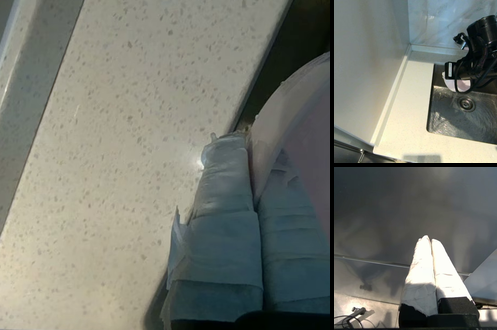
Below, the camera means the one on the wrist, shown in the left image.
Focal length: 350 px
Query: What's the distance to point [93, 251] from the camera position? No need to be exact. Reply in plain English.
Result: 30 cm from the camera.
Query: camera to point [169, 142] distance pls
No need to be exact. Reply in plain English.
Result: Depth: 27 cm.
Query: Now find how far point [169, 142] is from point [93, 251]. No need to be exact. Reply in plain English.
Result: Looks like 11 cm.
